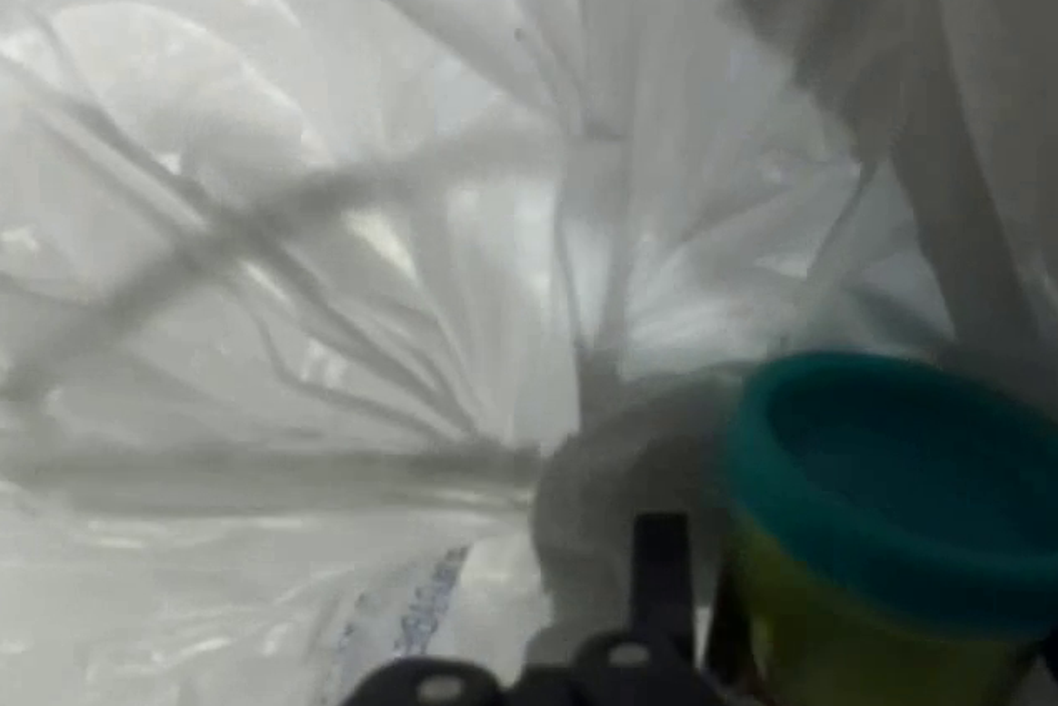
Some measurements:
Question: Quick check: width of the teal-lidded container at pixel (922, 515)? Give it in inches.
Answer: 1.7

